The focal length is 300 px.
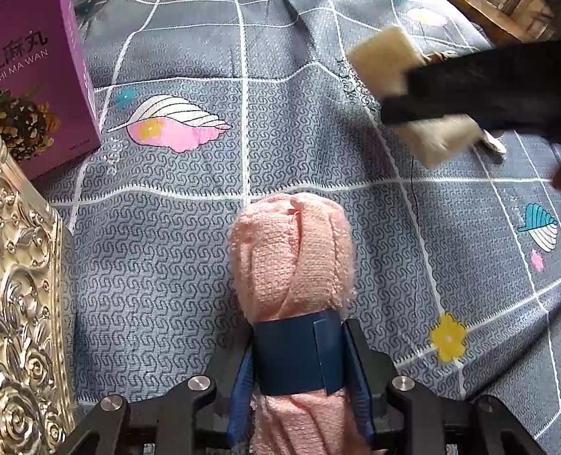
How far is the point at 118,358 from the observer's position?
0.11 meters

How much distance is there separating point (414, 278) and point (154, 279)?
0.446ft

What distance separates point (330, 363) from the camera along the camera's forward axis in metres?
0.09

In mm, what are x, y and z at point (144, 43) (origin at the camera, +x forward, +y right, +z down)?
(209, -125, -168)

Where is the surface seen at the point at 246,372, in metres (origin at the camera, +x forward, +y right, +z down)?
(0.085, -0.011, 0.046)

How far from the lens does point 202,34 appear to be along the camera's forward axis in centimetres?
23.1

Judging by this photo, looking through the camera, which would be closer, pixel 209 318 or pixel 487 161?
pixel 209 318

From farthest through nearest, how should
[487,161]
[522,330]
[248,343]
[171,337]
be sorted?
[487,161] → [522,330] → [171,337] → [248,343]

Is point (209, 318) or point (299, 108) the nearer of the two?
point (209, 318)

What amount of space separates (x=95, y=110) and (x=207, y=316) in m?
0.17

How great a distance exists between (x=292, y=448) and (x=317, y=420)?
0.047ft

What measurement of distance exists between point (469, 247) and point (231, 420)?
17.9cm

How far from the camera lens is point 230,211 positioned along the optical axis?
5.98 inches

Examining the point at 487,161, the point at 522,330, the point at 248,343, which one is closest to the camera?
the point at 248,343

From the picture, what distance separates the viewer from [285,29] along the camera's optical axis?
0.25 metres

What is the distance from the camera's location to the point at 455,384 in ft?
0.41

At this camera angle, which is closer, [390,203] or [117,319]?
[117,319]

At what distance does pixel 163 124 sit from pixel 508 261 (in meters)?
0.26

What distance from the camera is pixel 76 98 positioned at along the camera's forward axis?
0.390ft

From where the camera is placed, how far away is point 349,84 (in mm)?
220

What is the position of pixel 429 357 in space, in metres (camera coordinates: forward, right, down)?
(0.131, 0.078, 0.068)

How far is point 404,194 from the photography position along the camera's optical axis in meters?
0.18

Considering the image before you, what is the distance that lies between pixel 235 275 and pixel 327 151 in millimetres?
109
